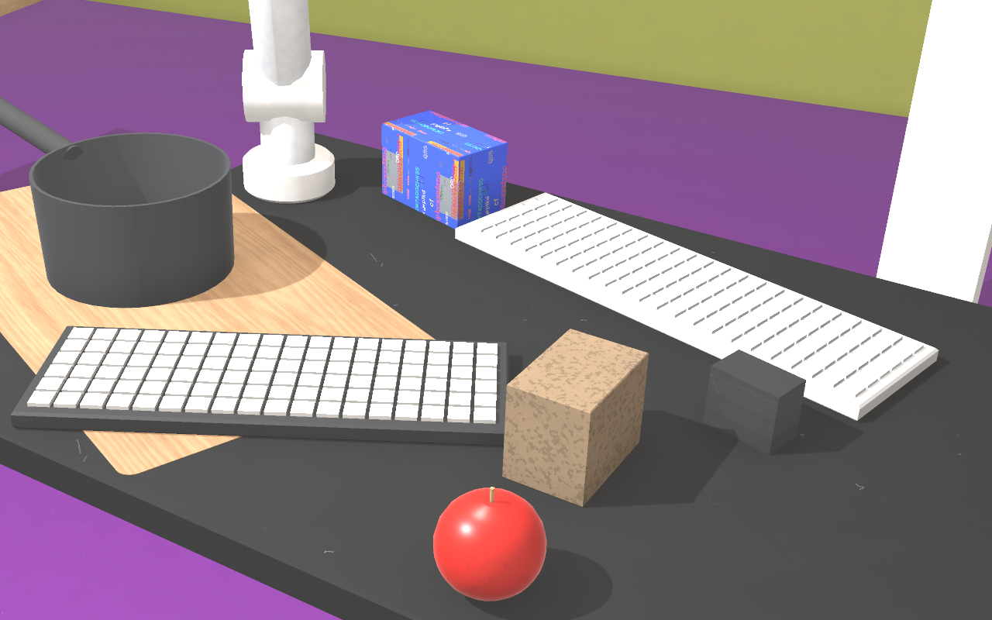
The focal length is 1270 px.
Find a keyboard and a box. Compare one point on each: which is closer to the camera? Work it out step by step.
Keyboard: pixel (270, 386), depth ~ 95.1 cm
Box: pixel (443, 168), depth ~ 122.4 cm
Compare the depths: 95.1 < 122.4
Closer to the camera: keyboard
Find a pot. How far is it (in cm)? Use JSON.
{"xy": [133, 236], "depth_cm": 104.6}
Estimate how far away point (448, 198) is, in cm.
123.3
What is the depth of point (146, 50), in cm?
433.1
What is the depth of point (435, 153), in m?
1.23
